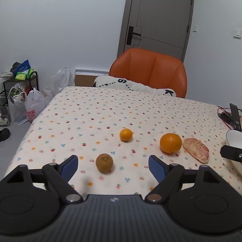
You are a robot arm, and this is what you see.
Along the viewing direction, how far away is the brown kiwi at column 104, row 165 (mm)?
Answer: Its depth is about 190 millimetres.
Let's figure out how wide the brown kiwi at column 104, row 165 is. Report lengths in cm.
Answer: Looks like 2.6 centimetres.
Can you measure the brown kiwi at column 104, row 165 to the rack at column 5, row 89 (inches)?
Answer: Around 85.1 inches, point to point.
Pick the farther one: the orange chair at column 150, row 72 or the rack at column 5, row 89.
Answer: It would be the rack.
